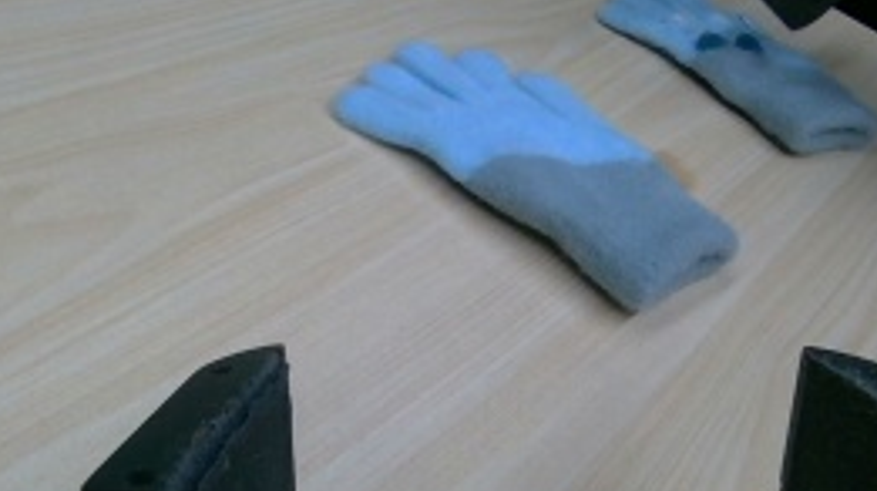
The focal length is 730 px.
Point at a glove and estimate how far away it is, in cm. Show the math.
Position in the image: (498, 126)
Endpoints: (388, 61), (711, 273)
Size in pixels = √((711 − 388)² + (273 − 61)²) = 386 px
Physical size ≈ 13.2 cm
Depth = focal length × physical size ÷ size in pixels = 730 × 13.2 ÷ 386 = 25.0 cm
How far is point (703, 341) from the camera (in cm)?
21.4
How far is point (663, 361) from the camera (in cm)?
20.4
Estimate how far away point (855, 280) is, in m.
0.253
